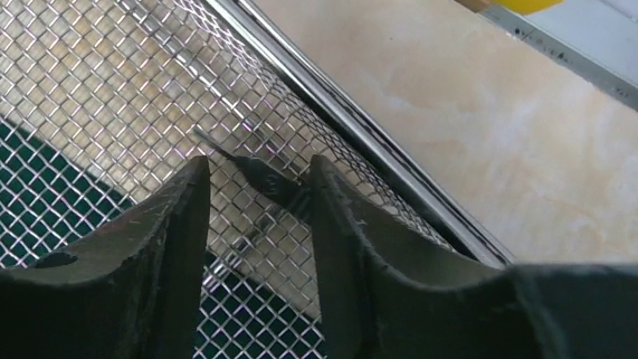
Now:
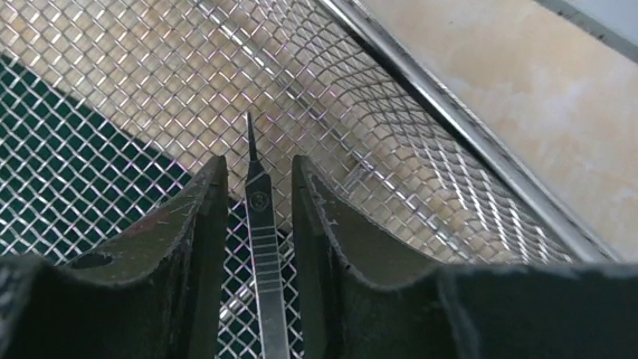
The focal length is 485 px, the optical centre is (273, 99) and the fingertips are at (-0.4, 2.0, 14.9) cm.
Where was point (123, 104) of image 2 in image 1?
[75, 136]
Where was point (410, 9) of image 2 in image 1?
[348, 25]
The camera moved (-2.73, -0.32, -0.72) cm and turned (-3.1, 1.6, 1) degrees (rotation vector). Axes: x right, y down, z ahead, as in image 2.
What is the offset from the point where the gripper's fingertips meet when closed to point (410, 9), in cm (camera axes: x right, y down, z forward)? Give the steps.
In image 1: (348, 25)
Lens distortion: small
Corrected for the turn = (348, 25) rotated by (3.1, -1.6, -1) degrees = (333, -3)
Disparity in x = 333 - 410 = -77 px
Pixels from centre = 333 - 273 = 60 px
Depth = (focal length * move right - pixels from centre * move ahead) / disparity = (485 * (-2.73) - 60 * (-0.72)) / (-77) = (-1324.05 - (-43.2)) / (-77) = -1280.85 / (-77) = 16.6 cm
Right of the camera = (x - centre x) * depth / focal length = (410 - 273) * 16.6 / 485 = 4.7 cm
Down from the camera = (y - centre y) * depth / focal length = (9 - 99) * 16.6 / 485 = -3.1 cm
From the fingertips = (right, down, depth) - fingertips = (4.7, -3.1, 16.6) - (-0.4, 2.0, 14.9) = (5.1, -5.1, 1.7) cm
If I closed now, would that point be between the fingertips? no
